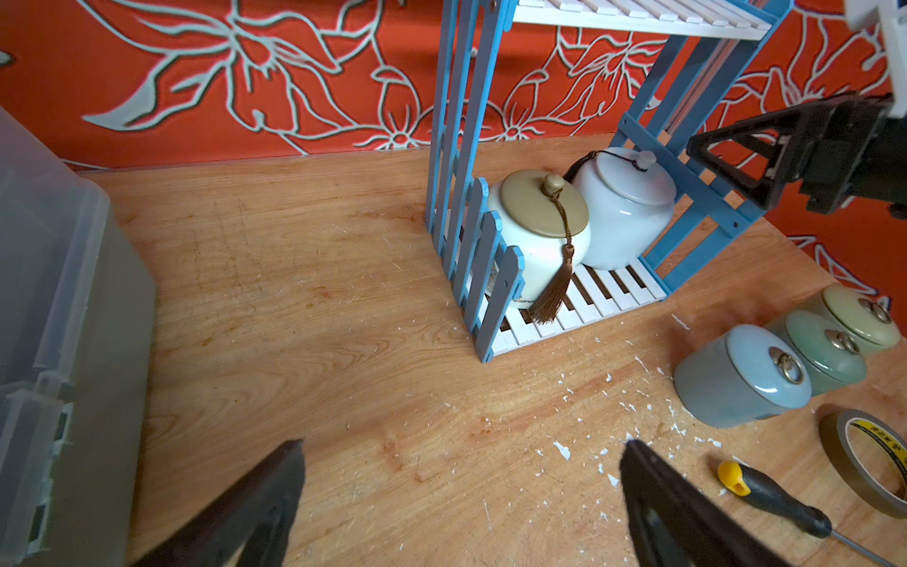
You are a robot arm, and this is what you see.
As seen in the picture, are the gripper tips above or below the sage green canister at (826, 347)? Below.
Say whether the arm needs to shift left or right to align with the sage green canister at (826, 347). Right.
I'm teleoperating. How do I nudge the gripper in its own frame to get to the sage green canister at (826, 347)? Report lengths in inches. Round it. Right 15 inches; down 5 inches; forward 8 inches.
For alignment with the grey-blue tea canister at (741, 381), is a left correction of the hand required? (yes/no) No.
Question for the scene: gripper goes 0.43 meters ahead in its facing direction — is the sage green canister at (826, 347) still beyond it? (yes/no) No.
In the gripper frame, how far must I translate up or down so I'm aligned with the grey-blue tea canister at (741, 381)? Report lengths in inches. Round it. Down 5 inches.
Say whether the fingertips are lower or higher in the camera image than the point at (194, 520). Higher.
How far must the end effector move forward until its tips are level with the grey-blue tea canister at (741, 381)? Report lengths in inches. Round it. Approx. 6 inches.
